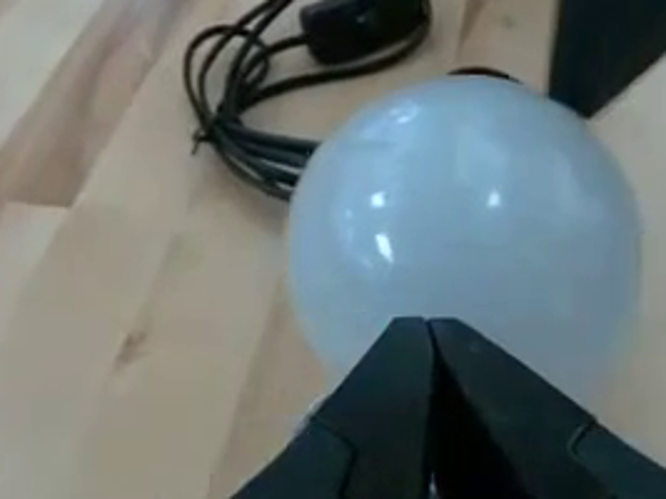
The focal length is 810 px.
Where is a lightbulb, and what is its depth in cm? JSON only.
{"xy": [462, 213], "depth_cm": 11.6}
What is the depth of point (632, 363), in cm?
26.4
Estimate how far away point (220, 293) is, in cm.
29.0
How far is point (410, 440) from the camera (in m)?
0.070
